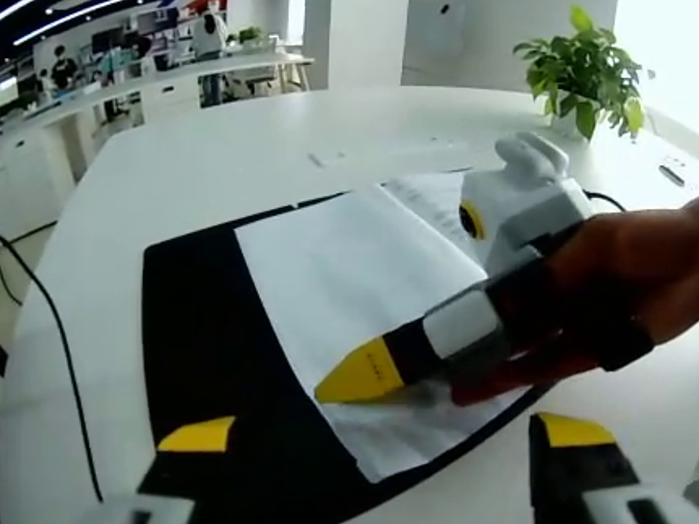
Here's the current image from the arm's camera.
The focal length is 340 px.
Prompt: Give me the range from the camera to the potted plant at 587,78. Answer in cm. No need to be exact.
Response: 60 centimetres

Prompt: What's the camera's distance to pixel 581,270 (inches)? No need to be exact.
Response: 6 inches

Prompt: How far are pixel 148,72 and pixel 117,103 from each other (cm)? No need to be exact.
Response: 284 centimetres

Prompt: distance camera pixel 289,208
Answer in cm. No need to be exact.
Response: 40 centimetres

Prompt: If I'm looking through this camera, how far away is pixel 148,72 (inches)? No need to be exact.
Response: 91 inches

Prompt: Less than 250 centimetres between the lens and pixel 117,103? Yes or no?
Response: no

